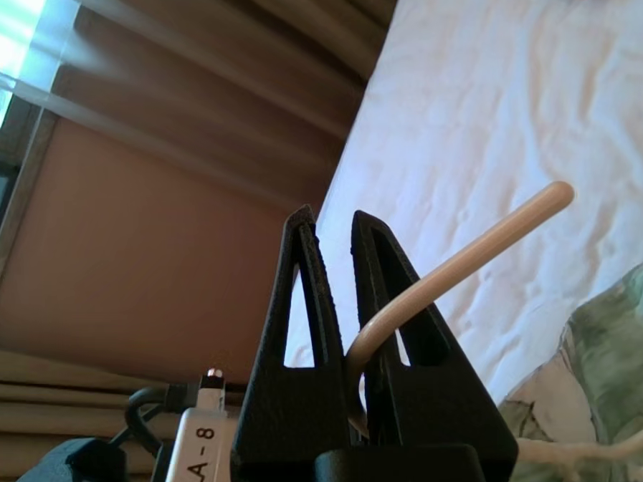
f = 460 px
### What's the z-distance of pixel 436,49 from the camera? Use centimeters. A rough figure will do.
79 cm

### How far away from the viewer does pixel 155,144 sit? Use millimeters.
1332 mm

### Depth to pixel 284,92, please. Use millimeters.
1518 mm

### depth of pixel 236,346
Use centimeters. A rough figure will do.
164 cm

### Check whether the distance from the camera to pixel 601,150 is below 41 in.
yes

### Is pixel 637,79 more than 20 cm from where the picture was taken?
yes

